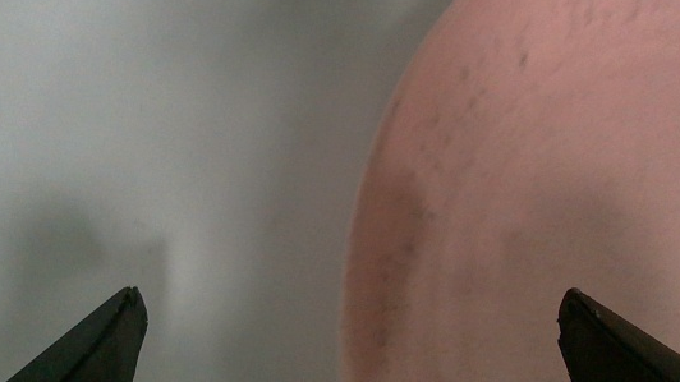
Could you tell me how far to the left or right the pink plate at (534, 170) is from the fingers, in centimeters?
It's 5.4 centimeters to the right.
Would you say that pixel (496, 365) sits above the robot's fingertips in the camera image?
No.
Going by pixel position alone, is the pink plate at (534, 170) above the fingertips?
Yes.
